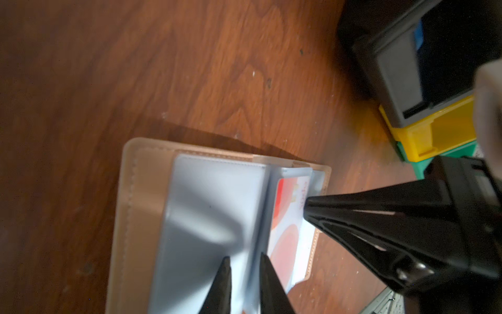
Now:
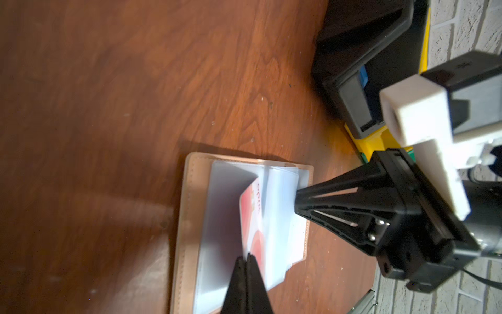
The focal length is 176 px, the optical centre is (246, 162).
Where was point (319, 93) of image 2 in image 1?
[347, 63]
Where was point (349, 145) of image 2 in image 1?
[382, 132]
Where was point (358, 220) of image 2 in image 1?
[386, 248]
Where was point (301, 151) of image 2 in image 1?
[313, 146]
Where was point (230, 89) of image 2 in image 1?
[195, 59]
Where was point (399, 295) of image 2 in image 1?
hidden
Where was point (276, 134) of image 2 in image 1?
[277, 125]
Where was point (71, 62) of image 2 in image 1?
out of view
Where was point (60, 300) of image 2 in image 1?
out of view
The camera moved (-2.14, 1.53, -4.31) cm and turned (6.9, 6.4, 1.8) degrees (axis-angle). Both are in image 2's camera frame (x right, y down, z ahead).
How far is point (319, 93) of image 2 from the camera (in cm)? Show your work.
Same point in image 1: (347, 63)
Lens distortion: small, but non-square pixels can throw off triangulation
Depth by eye ≈ 21.4 cm
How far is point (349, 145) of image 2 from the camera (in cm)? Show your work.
Same point in image 1: (382, 132)
Lens distortion: small
With the camera's turn undone = (382, 132) rotated by (-6.9, -6.4, -1.8) degrees = (351, 151)
Shift in y = 151 - 145 = 6 px, too small to triangulate
Depth by eye ≈ 31.3 cm
